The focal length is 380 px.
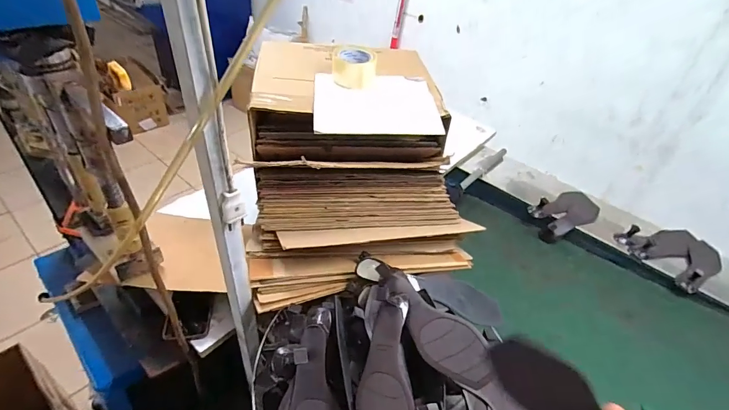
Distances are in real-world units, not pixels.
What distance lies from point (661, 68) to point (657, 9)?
0.774ft

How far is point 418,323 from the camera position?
55.8cm

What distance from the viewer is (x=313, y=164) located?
0.75m

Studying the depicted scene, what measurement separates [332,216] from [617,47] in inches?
63.61

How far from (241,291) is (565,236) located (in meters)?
0.89

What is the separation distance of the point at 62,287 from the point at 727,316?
155.3cm

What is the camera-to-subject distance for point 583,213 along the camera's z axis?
1078 millimetres

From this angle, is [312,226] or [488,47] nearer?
[312,226]

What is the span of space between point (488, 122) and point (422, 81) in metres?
1.26

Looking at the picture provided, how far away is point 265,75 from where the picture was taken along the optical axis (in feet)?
2.91

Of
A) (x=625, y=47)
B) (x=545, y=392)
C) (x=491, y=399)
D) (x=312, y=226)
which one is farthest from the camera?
(x=625, y=47)

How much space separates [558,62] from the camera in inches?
70.82

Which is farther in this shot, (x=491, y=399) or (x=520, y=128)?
(x=520, y=128)

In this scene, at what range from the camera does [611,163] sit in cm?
173.5

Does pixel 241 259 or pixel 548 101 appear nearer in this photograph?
pixel 241 259

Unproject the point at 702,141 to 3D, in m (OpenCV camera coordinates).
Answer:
(1.441, -0.271, 1.604)

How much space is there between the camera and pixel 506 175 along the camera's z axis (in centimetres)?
120.4

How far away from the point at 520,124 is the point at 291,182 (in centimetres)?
157.1

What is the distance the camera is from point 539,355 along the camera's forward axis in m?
0.42

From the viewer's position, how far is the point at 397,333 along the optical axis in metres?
0.55

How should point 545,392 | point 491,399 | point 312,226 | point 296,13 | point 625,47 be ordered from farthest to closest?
point 296,13
point 625,47
point 312,226
point 491,399
point 545,392

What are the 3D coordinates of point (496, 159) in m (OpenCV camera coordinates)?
(0.434, -0.149, 1.241)

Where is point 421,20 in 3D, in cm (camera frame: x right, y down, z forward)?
(32.3, -103.6, 211.5)
